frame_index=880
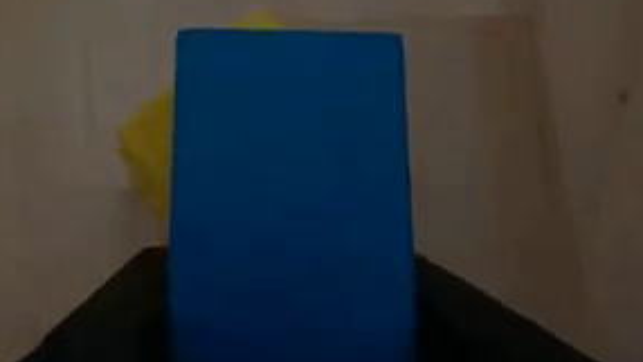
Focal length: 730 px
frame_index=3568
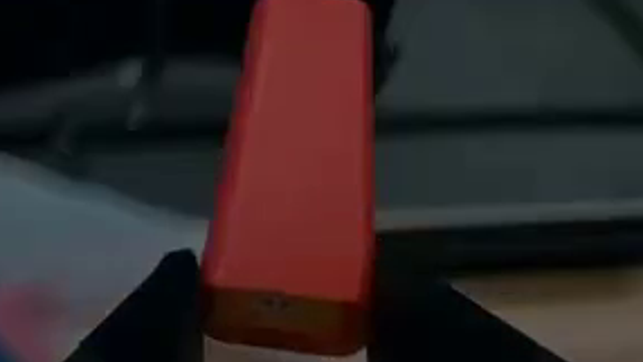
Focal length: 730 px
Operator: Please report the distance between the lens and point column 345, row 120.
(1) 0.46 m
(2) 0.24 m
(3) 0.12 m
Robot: (3)
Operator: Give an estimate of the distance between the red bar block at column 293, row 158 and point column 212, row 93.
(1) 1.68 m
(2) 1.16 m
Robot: (1)
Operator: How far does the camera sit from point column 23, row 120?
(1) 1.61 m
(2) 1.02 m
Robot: (1)
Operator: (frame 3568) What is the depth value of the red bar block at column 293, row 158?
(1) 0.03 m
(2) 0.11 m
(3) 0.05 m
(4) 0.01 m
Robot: (2)
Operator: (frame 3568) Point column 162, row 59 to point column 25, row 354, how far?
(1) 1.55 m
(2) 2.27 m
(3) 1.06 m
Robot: (1)
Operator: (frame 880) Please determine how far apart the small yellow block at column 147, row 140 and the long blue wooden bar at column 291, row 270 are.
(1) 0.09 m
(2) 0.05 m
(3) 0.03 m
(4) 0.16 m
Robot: (2)
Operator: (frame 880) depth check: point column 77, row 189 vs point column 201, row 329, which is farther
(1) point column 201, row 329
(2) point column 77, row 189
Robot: (2)
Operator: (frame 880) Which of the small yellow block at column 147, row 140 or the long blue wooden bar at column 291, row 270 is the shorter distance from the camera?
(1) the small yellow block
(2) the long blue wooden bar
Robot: (2)
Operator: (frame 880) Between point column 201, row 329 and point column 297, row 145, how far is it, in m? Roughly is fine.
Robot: 0.03 m
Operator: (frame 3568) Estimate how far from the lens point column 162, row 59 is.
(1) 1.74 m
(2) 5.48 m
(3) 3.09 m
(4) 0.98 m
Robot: (1)
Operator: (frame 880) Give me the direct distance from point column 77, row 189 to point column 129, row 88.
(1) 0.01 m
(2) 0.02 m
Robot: (2)
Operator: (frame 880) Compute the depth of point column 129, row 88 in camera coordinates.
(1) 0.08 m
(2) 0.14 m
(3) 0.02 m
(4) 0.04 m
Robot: (2)
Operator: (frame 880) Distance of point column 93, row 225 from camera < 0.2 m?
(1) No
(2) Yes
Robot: (2)
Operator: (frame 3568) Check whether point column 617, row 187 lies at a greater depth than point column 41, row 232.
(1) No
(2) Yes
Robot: (2)
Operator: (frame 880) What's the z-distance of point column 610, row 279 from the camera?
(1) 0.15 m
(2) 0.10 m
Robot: (1)
